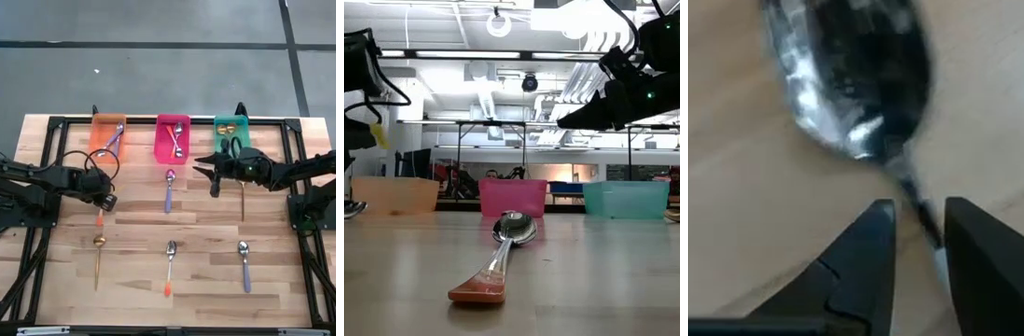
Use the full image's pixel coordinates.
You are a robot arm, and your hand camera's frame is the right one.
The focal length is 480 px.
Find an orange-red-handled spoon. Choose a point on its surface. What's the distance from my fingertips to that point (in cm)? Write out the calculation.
Where the fingertips would meet: at (925, 222), depth ≈ 11.0 cm
Orange-red-handled spoon: at (849, 53), depth ≈ 11.0 cm
Forward = object depth - fingertip depth = 11.0 - 11.0 = 0.0 cm
Right of the fingertips ≈ -1.7 cm
Down from the fingertips ≈ -3.9 cm
Total distance = sqrt(forward^2 + right^2 + down^2) = sqrt(0.0^2 + (-1.7)^2 + (-3.9)^2) = 4.3 cm
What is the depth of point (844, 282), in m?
0.066
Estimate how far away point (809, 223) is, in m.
0.119
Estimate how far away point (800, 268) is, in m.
0.119
